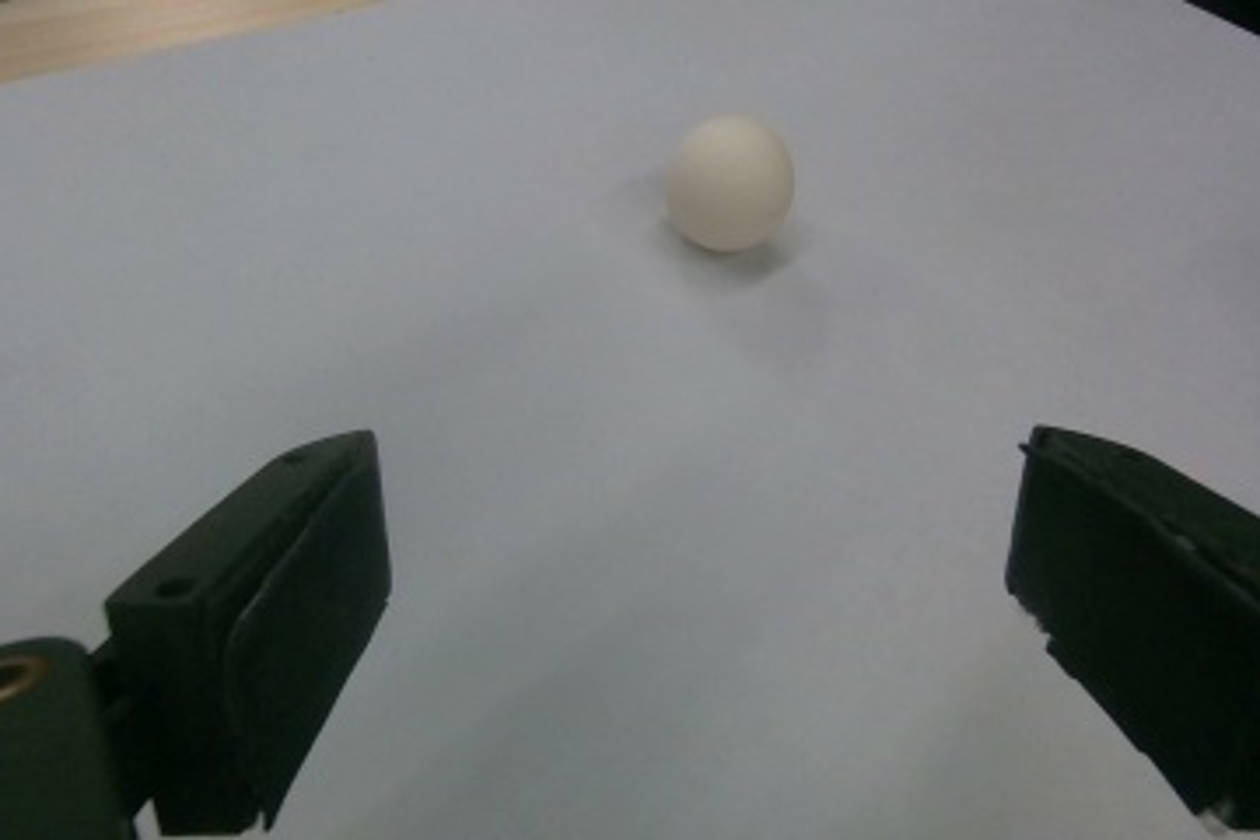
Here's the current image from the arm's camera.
[request] distance camera the white ball
I need it in inches.
[reply] about 8.5 inches
[request] Does the white ball measure wider than 3 inches across? Reply YES or NO.
[reply] NO
